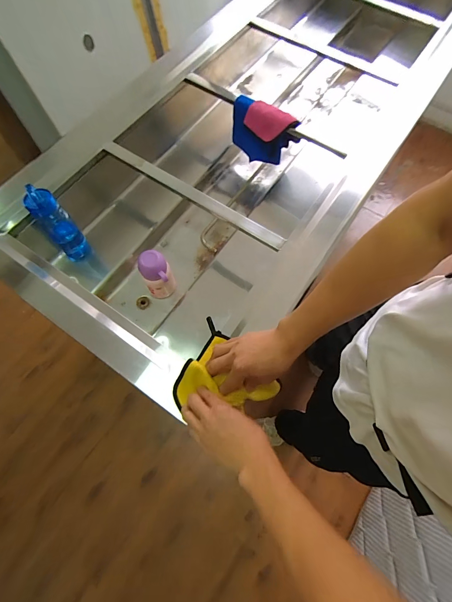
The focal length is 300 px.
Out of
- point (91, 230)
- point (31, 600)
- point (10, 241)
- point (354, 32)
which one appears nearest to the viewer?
point (10, 241)

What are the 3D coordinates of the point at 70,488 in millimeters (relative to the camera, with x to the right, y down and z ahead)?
(-628, 758, 1222)

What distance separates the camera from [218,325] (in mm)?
773

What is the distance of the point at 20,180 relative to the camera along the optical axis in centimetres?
71.2

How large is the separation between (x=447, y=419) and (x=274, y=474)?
0.661 ft

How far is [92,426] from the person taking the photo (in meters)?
1.286

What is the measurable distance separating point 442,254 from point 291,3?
136.4cm

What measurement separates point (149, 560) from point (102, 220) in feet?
4.221

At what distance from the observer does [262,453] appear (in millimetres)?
399

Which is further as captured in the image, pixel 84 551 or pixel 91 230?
pixel 84 551

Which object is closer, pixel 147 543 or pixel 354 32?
pixel 147 543

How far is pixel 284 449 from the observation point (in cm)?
124.5

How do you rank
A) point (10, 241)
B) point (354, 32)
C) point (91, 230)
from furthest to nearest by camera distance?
point (354, 32), point (91, 230), point (10, 241)

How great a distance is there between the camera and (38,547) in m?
1.167

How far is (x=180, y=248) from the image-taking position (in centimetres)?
98.1

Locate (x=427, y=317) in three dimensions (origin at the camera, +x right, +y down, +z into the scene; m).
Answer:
(0.235, 0.019, 0.353)

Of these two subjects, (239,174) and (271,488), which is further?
(239,174)

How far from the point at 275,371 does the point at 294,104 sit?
3.733 ft

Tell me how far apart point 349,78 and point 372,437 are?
55.50 inches

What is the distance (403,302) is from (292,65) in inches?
49.36

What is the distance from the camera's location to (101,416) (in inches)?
50.48

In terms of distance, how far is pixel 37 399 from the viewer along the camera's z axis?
1.361 m

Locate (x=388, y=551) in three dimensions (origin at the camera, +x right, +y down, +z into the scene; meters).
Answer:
(0.506, 0.781, 0.940)
